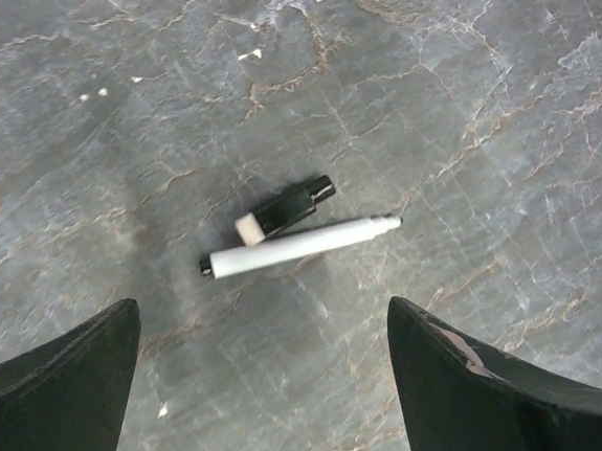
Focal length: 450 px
> How far in front of the end effector tip, along its axis, is the white pen at pixel 229,262?
1: 18 mm
2: 30 mm
2
> Side of the white pen at pixel 229,262 with respect to the end effector: left or right?
1: right
2: left
2
